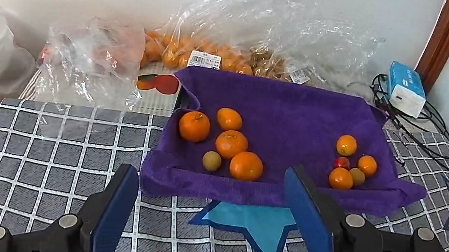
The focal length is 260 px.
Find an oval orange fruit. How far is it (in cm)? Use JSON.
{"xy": [193, 127], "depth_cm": 33.5}
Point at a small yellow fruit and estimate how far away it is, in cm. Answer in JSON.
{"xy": [212, 161], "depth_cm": 31.2}
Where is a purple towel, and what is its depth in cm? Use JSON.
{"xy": [292, 124], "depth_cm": 40.3}
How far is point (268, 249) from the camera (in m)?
0.254
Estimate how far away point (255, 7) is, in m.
0.471
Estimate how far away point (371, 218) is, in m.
0.288
